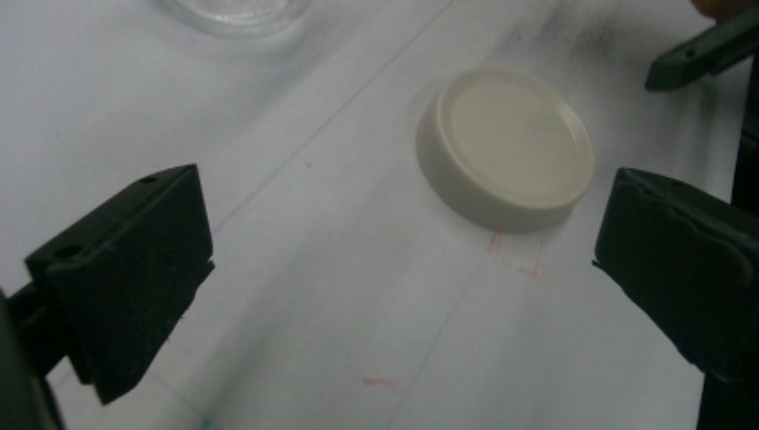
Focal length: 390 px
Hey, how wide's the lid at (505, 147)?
Somewhere near 0.079 metres.
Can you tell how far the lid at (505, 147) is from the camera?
The camera is 0.174 metres from the lid at (505, 147).
